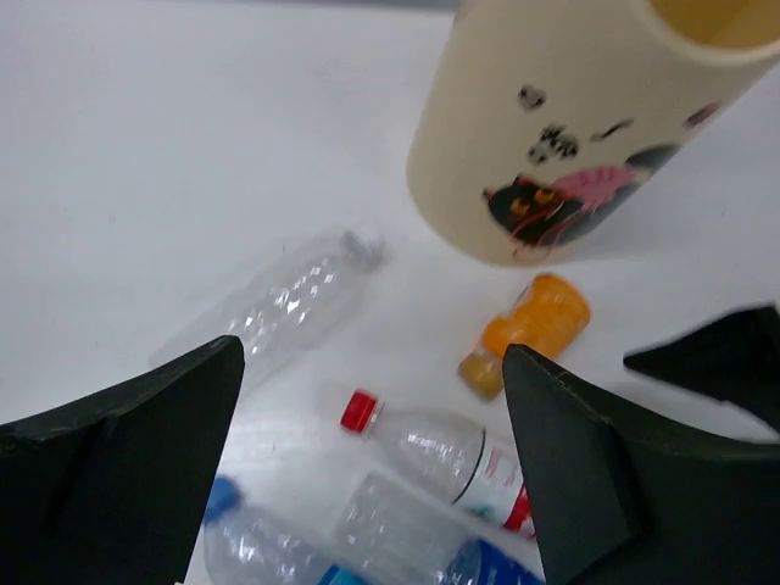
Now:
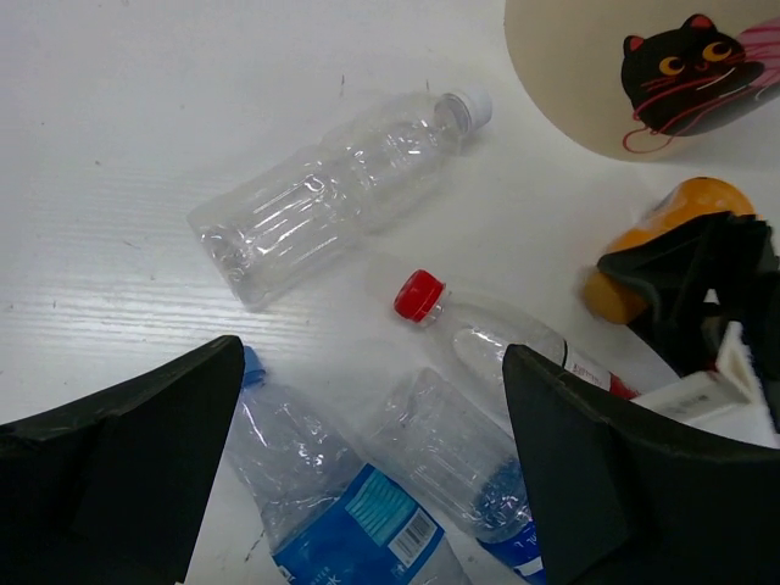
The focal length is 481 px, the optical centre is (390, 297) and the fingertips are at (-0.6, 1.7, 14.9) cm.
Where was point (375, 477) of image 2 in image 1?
[341, 575]
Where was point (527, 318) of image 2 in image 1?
[451, 416]
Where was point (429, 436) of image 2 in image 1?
[387, 532]
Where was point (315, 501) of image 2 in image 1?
out of view
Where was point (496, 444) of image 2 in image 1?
[447, 531]
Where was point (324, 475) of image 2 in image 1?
[296, 581]
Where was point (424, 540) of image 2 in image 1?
out of view
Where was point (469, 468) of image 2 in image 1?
[425, 556]
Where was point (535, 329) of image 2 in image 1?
[460, 425]
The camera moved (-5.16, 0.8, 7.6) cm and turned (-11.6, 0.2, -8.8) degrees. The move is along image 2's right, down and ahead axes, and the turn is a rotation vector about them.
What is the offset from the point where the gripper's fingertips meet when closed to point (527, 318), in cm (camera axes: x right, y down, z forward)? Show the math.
Same point in image 1: (451, 416)
Lens distortion: small
Without the rotation = (451, 416) rotated by (11.6, -0.2, 8.8) degrees = (436, 324)
Disparity in x = 436 − 527 = -91 px
Pixels from centre = 436 − 390 = 46 px
Depth = (focal length × move right − pixels from centre × move ahead) ÷ disparity = (481 × (-5.16) − 46 × 7.6) ÷ (-91) = (-2481.96 − 349.6) ÷ (-91) = -2831.56 ÷ (-91) = 31.1 cm
Right of the camera = (x − centre x) × depth ÷ focal length = (527 − 390) × 31.1 ÷ 481 = 8.9 cm
Down from the camera = (y − centre y) × depth ÷ focal length = (318 − 297) × 31.1 ÷ 481 = 1.4 cm
Offset = (right, down, depth) − fingertips = (8.9, 1.4, 31.1) − (-0.6, 1.7, 14.9) = (9.5, -0.3, 16.2) cm
Between the fingers? no
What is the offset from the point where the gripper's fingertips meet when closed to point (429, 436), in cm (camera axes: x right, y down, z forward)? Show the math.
Same point in image 1: (387, 532)
Lens distortion: small
Without the rotation = (387, 532) rotated by (11.6, -0.2, 8.8) degrees = (359, 418)
Disparity in x = 359 − 429 = -70 px
Pixels from centre = 359 − 390 = -31 px
Depth = (focal length × move right − pixels from centre × move ahead) ÷ disparity = (481 × (-5.16) − (-31) × 7.6) ÷ (-70) = (-2481.96 − (-235.6)) ÷ (-70) = -2246.36 ÷ (-70) = 32.1 cm
Right of the camera ≈ 2.6 cm
Down from the camera ≈ 9.4 cm
Offset = (right, down, depth) − fingertips = (2.6, 9.4, 32.1) − (-0.6, 1.7, 14.9) = (3.2, 7.7, 17.2) cm
Between the fingers? no
